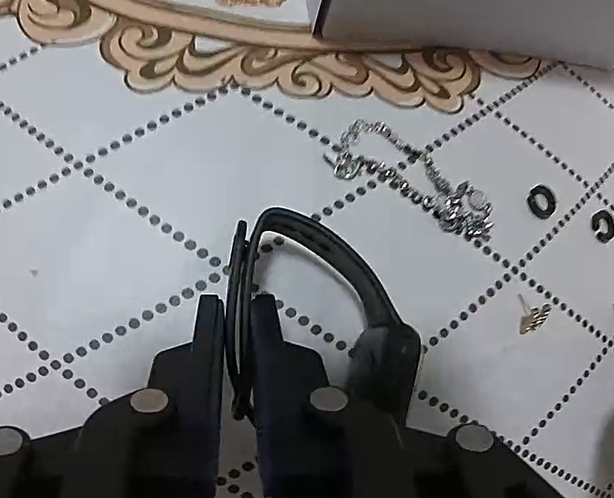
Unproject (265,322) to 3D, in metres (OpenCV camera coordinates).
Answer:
(-0.009, 0.017, 0.108)

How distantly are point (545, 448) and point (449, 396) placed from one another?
5.3cm

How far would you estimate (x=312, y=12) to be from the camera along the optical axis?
0.567 ft

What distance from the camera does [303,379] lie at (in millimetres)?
89

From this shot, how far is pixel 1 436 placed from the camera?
64mm

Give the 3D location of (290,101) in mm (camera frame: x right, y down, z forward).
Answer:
(-6, -54, 167)

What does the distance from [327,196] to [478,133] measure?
7.2cm

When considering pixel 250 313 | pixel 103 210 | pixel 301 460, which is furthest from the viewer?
pixel 103 210

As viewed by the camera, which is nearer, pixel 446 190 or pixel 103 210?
pixel 103 210

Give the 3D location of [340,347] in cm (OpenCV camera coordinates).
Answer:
(1.1, 3.2, 15.0)

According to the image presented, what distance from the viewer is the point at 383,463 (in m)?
0.07

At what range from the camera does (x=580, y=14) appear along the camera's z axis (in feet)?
0.54

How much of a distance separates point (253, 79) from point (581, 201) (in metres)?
0.15

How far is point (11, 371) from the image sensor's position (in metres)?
0.13

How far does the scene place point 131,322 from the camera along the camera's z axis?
13.9 cm

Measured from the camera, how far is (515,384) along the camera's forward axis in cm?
16.0

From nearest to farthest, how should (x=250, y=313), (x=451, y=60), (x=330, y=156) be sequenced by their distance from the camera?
(x=250, y=313) → (x=330, y=156) → (x=451, y=60)

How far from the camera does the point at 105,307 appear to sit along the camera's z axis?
138 mm

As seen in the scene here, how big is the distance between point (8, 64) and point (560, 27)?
0.24 metres

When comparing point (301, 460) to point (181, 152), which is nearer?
point (301, 460)

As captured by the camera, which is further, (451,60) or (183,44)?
(451,60)

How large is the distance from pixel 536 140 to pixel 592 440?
13.1 centimetres

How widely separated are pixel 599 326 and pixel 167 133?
0.627 ft
